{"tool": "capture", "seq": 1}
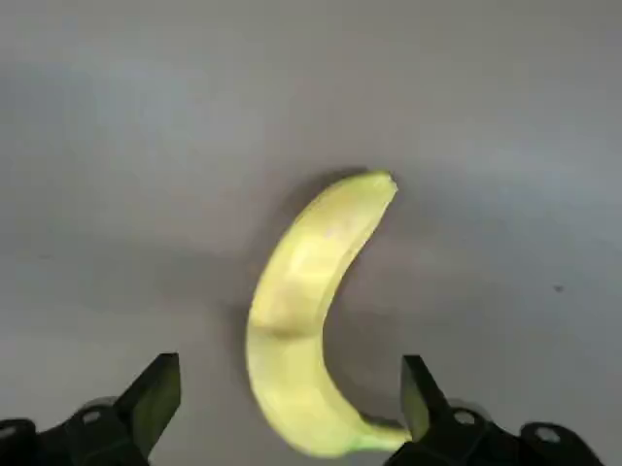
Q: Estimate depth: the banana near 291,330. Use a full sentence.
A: The distance from the camera to the banana near 291,330 is 0.192 m.
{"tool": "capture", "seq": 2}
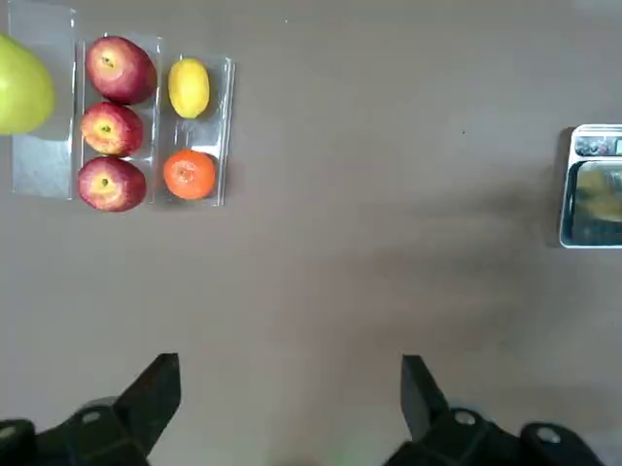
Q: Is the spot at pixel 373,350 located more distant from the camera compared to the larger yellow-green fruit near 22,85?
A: Yes.
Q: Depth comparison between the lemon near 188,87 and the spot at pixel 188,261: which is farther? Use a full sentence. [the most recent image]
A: Of the lemon near 188,87 and the spot at pixel 188,261, the one with the larger depth is the spot at pixel 188,261.
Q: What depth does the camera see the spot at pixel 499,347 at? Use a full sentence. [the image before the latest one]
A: Relative to the camera, the spot at pixel 499,347 sits at a depth of 0.223 m.
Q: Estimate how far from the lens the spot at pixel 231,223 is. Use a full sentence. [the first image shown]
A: The distance from the camera to the spot at pixel 231,223 is 0.203 m.
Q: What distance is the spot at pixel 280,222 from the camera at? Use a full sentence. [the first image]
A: The camera depth at the spot at pixel 280,222 is 0.204 m.
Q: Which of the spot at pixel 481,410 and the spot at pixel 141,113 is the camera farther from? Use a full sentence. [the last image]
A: Between the spot at pixel 481,410 and the spot at pixel 141,113, the more distant from the lens is the spot at pixel 481,410.
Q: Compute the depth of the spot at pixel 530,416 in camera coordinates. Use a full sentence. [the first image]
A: Seen from the camera, the spot at pixel 530,416 lies at a depth of 0.233 m.
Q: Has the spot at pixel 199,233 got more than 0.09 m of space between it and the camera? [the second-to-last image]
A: Yes.
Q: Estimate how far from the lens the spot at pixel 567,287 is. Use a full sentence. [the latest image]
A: The estimated depth of the spot at pixel 567,287 from the camera is 0.668 m.
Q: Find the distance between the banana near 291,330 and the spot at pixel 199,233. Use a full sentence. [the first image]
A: The straight-line distance between the banana near 291,330 and the spot at pixel 199,233 is 0.071 m.
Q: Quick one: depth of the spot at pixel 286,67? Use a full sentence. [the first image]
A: The spot at pixel 286,67 sits 0.187 m from the camera.
